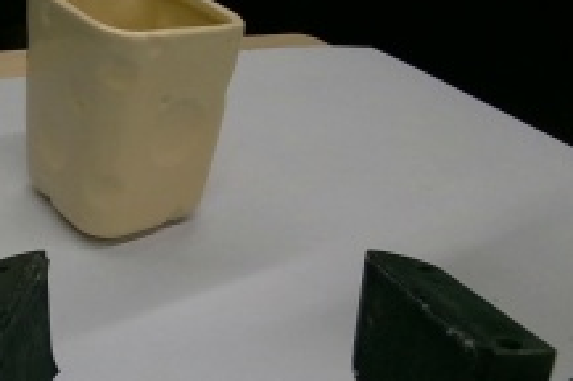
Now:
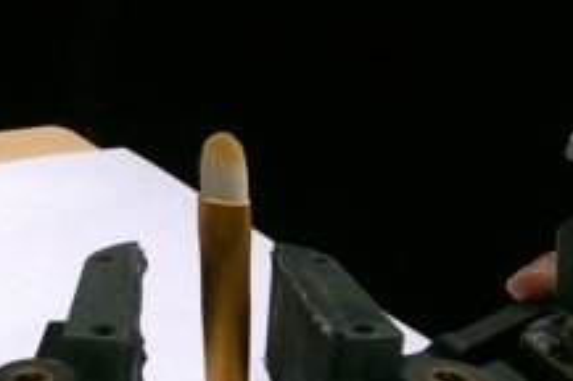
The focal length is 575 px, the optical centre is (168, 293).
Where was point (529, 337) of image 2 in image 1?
out of view
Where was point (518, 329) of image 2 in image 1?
out of view
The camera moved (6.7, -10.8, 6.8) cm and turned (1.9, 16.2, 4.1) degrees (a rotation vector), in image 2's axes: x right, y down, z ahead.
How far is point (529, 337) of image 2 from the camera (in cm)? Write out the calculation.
In image 1: out of view, so can't triangulate
Depth by eye ~ 15.0 cm
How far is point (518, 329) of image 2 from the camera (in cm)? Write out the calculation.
In image 1: out of view, so can't triangulate
Depth by eye ~ 15.6 cm
